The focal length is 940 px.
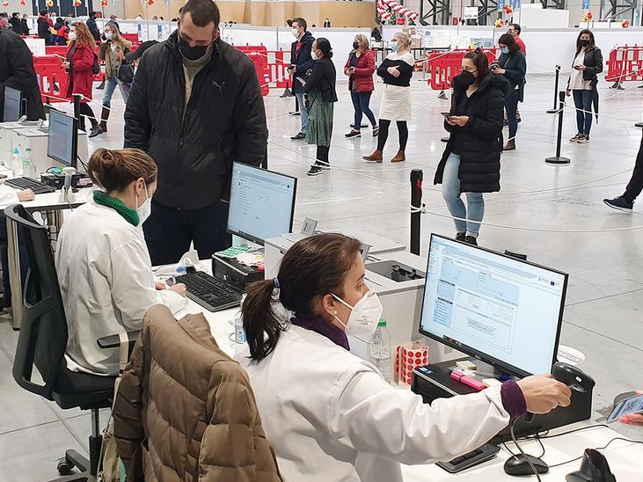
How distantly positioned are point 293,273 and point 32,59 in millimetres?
6467

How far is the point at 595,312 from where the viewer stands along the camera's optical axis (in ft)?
17.6

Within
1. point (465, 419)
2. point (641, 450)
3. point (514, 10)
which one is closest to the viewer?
point (465, 419)

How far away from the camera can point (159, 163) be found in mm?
4591

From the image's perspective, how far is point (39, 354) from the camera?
348 centimetres

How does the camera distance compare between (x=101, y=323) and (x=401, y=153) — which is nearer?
(x=101, y=323)

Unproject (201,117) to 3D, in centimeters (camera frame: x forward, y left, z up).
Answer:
(454, 58, 60)

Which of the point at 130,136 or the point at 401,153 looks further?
the point at 401,153

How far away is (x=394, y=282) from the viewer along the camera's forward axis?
2.89 metres

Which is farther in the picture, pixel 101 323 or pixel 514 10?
pixel 514 10

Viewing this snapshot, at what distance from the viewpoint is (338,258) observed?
6.84 ft

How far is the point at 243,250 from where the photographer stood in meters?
4.03

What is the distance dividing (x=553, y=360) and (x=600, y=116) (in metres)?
13.2

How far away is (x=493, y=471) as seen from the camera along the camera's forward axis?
240 centimetres

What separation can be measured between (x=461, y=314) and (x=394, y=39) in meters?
8.46

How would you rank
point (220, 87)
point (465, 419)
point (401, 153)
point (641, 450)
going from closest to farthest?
point (465, 419) → point (641, 450) → point (220, 87) → point (401, 153)

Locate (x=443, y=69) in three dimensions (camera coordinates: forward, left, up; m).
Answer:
(19.07, -2.49, 3.48)

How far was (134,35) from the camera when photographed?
2547cm

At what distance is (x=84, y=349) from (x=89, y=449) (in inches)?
22.7

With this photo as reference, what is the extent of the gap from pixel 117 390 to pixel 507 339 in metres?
1.04

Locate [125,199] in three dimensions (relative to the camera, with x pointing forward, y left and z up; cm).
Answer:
(343, 71, 15)

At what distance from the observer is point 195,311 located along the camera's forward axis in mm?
3584

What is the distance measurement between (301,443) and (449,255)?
90 cm
